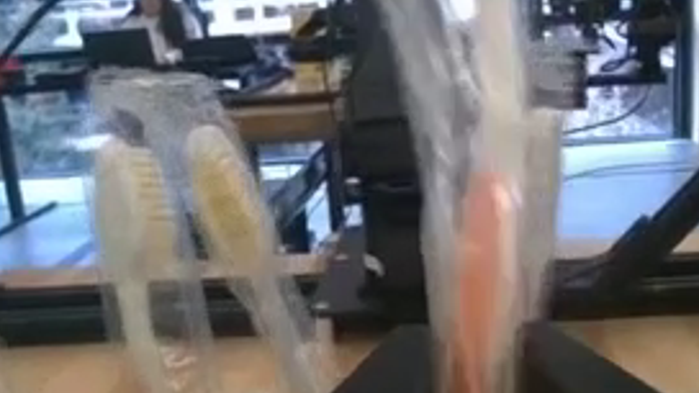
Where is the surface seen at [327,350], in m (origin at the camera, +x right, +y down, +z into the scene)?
(-0.013, 0.098, 0.532)

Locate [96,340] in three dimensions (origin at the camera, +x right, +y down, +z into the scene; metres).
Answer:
(-0.176, 0.101, 0.591)

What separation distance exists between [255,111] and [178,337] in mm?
1684

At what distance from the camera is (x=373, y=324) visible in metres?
0.548

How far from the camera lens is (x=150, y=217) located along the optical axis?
0.189 meters

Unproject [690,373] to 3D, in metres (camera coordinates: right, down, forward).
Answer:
(0.191, 0.100, 0.453)

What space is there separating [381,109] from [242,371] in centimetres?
18.4

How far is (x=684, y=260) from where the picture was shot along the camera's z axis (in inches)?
22.26

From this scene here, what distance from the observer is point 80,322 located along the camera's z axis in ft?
1.960

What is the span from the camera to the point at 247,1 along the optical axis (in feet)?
14.489

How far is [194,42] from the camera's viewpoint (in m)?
3.711

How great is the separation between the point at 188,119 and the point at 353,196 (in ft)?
1.248

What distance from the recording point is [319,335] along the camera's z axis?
0.541m

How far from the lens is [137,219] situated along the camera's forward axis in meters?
0.189

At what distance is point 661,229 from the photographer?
0.532m
